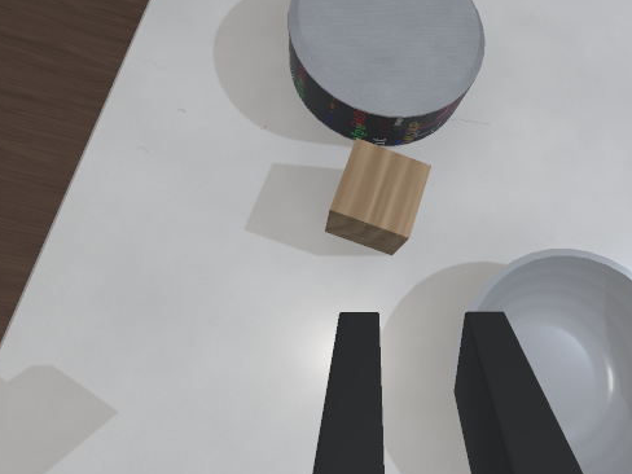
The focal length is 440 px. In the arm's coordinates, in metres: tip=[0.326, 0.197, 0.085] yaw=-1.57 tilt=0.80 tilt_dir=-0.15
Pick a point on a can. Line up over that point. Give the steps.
Can: at (382, 44)
Going straight down, the gripper lands at: (357, 353)
Offset right in the picture ≈ 0.005 m
Offset up in the picture ≈ 0.121 m
Picture right, in the arm's axes = (cos(yaw), sin(yaw)) = (cos(-1.57), sin(-1.57)) = (0.001, -1.000)
Picture up, in the arm's axes = (-sin(yaw), cos(yaw)) = (1.000, 0.001)
Move = offset right × picture right + offset up × picture up = 0.005 × (0.001, -1.000) + 0.121 × (1.000, 0.001) = (0.121, -0.005) m
New position = tip + move = (0.326, 0.197) + (0.121, -0.005) = (0.447, 0.192) m
Distance to move = √(0.121² + (-0.005)²) = 0.121 m
Already lined up (within 0.02 m)? 0.121 ≥ 0.02, so no
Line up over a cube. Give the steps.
Cube: at (377, 197)
Going straight down, the gripper lands at: (357, 353)
Offset right in the picture ≈ 0.004 m
Offset up in the picture ≈ 0.056 m
Picture right, in the arm's axes = (cos(yaw), sin(yaw)) = (cos(-1.57), sin(-1.57)) = (0.001, -1.000)
Picture up, in the arm's axes = (-sin(yaw), cos(yaw)) = (1.000, 0.001)
Move = offset right × picture right + offset up × picture up = 0.004 × (0.001, -1.000) + 0.056 × (1.000, 0.001) = (0.056, -0.004) m
New position = tip + move = (0.326, 0.197) + (0.056, -0.004) = (0.382, 0.193) m
Distance to move = √(0.056² + (-0.004)²) = 0.056 m
Already lined up (within 0.02 m)? 0.056 ≥ 0.02, so no
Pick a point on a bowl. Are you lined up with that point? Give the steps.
Bowl: at (604, 371)
Going straight down, the gripper lands at: (357, 353)
Offset right in the picture ≈ 0.108 m
Offset up in the picture ≈ -0.008 m
Picture right, in the arm's axes = (cos(yaw), sin(yaw)) = (cos(-1.57), sin(-1.57)) = (0.001, -1.000)
Picture up, in the arm's axes = (-sin(yaw), cos(yaw)) = (1.000, 0.001)
Move = offset right × picture right + offset up × picture up = 0.108 × (0.001, -1.000) + (-0.008) × (1.000, 0.001) = (-0.008, -0.108) m
New position = tip + move = (0.326, 0.197) + (-0.008, -0.108) = (0.318, 0.089) m
Distance to move = √((-0.008)² + (-0.108)²) = 0.108 m
Lined up (within 0.02 m)? 0.108 ≥ 0.02, so no
